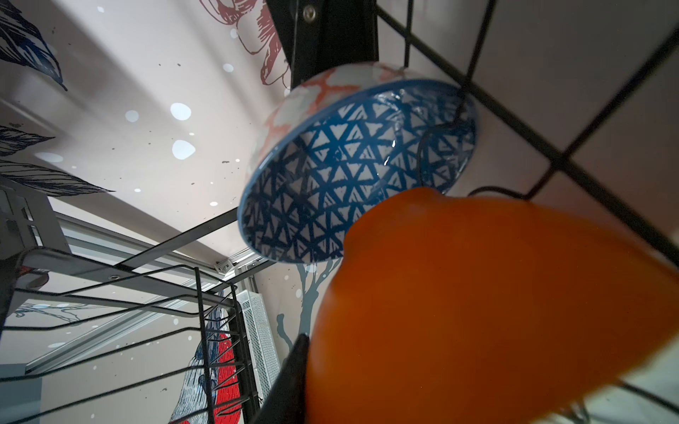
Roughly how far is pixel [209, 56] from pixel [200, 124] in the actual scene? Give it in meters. Straight line: 0.089 m.
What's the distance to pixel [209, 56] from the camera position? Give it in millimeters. Pixel [209, 56] sits about 268 mm away.
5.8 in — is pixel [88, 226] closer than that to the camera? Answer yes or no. no
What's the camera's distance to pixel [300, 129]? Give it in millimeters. It's about 74 mm away.
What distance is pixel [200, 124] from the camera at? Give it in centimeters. It's roughly 32.6 cm from the lens.
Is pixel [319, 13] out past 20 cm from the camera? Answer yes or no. no
